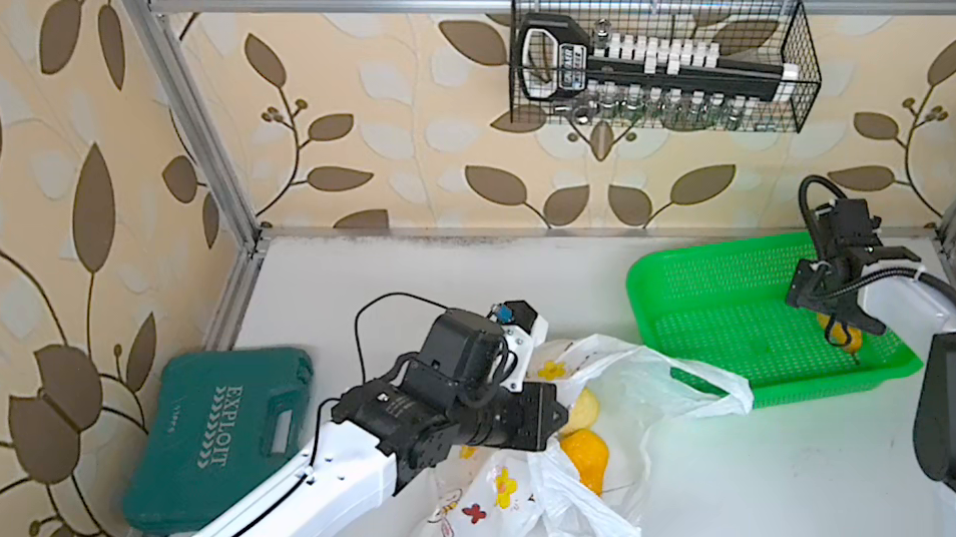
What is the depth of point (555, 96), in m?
0.91
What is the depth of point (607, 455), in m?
0.95
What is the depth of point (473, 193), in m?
1.21
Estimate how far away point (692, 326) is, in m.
1.11
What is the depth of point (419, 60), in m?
1.03
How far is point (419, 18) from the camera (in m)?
0.98
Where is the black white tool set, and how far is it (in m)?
(561, 57), 0.855 m
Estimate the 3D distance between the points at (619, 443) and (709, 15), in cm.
56.4
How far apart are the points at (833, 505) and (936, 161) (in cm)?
58.7
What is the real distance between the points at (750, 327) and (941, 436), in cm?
50.6
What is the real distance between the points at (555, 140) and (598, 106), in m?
0.23
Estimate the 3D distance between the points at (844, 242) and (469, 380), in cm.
49.7
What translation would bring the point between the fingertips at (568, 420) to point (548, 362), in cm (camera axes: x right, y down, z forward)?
-2.2, -5.8, 7.5
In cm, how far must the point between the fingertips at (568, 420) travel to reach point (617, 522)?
13.2
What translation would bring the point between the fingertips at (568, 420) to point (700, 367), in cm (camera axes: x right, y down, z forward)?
15.2, -5.4, 4.2
